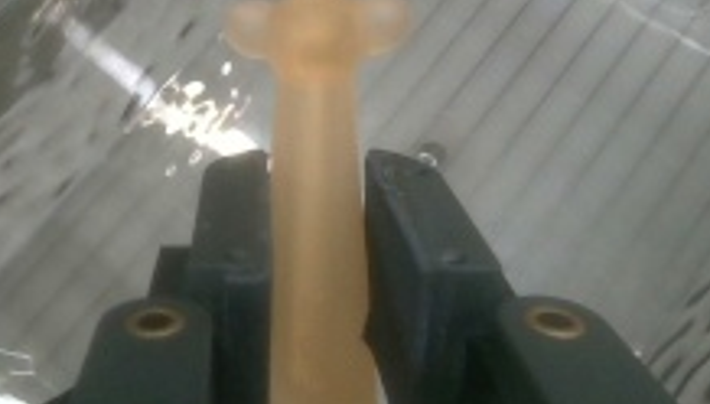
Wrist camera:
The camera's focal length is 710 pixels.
Q1. Find the depth of the spoon @ (314, 210). (Unit: centimeters) Roughly is fine.
A1. 8

Q2. how far is the spoon @ (314, 210) from the spot at pixel (112, 272) in real life
(Unit: centimeters) Roughly is fine.
A2. 12

Q3. What depth would a depth sensor at the camera report for the spot at pixel (284, 37)? (Unit: centimeters) Roughly is fine.
A3. 8

Q4. how far away is the spot at pixel (252, 115) from the camera in this shot
(Unit: centimeters) Roughly is fine.
A4. 20

Q5. I'm wondering how far the spot at pixel (252, 115) is from the spot at pixel (255, 402). (Unit: centimeters) Roughly is fine.
A5. 14

